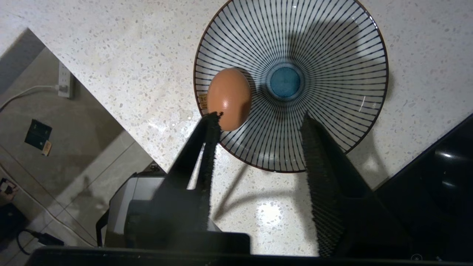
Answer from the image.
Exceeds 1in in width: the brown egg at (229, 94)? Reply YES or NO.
YES.

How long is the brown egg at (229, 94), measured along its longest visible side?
2.3in.

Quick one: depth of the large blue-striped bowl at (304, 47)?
9.4in.

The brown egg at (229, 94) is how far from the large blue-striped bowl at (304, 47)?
3.7in.

